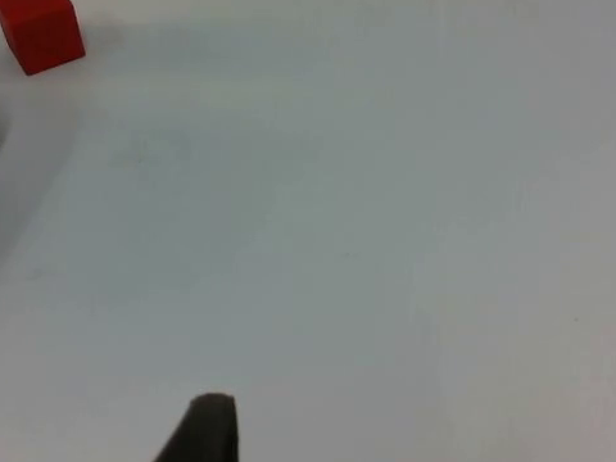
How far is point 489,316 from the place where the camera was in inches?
18.15

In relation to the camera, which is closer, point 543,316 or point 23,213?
point 543,316

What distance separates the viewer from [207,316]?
45.9 centimetres

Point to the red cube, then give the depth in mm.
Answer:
[37,25], 576 mm

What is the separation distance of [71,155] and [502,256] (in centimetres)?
29.9

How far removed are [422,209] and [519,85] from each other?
15.0 cm

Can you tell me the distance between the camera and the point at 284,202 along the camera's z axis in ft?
1.701

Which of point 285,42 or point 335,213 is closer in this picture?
point 335,213

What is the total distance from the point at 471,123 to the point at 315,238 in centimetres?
15.6

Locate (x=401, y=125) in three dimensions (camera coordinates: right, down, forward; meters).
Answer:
(0.067, -0.076, 0.568)

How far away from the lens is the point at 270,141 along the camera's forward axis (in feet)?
1.824

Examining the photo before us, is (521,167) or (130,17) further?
(130,17)

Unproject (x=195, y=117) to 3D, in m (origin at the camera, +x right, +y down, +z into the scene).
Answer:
(-0.083, -0.084, 0.572)

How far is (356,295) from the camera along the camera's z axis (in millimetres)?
469

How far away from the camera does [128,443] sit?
406 mm

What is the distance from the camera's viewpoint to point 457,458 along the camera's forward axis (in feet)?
1.326

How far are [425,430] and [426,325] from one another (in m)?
0.066

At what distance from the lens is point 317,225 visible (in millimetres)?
506
